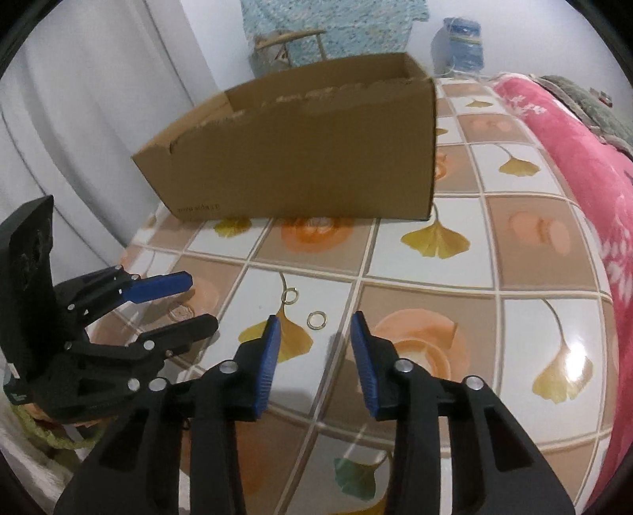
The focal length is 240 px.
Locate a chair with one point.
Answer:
(298, 35)

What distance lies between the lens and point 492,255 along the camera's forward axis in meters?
0.147

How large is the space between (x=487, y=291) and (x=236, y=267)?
0.203 meters

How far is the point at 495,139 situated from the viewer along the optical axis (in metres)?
0.216

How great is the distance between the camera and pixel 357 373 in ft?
0.443

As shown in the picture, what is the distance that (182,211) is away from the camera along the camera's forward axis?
0.269 m

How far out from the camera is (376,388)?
72 millimetres

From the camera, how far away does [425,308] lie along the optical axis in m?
0.147

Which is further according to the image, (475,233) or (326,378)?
(475,233)

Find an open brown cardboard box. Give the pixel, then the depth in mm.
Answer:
[309, 159], 179 mm

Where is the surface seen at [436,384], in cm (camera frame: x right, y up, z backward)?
(4.3, -4.2, -7.0)

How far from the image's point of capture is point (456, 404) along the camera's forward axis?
0.064 m

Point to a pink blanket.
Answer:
(586,159)

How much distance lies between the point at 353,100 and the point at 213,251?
189 millimetres

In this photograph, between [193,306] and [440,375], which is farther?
[193,306]

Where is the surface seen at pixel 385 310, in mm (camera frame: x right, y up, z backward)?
(47, -31, -155)

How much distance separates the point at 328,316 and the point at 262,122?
0.149 metres

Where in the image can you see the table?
(534, 246)

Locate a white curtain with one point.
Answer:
(79, 119)

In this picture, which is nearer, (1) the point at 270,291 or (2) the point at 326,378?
(2) the point at 326,378

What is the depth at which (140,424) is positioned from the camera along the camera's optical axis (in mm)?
47

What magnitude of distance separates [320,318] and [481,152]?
10.12 inches
